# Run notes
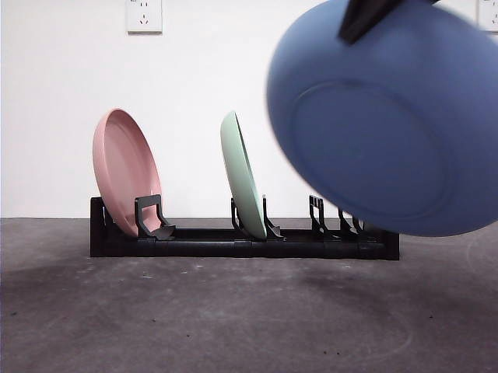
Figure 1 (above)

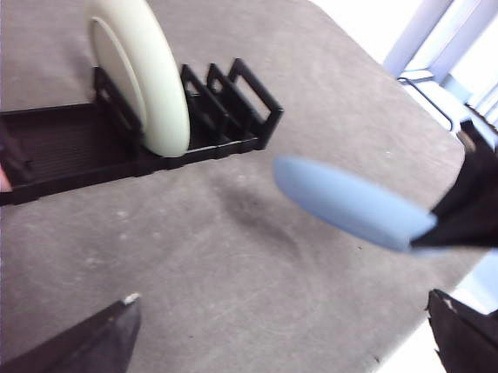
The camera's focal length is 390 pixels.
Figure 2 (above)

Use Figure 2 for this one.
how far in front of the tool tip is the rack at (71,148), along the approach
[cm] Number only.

35.2

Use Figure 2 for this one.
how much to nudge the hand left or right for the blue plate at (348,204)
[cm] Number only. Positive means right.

6.3

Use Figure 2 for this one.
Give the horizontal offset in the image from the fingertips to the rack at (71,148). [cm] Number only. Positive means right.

-25.0

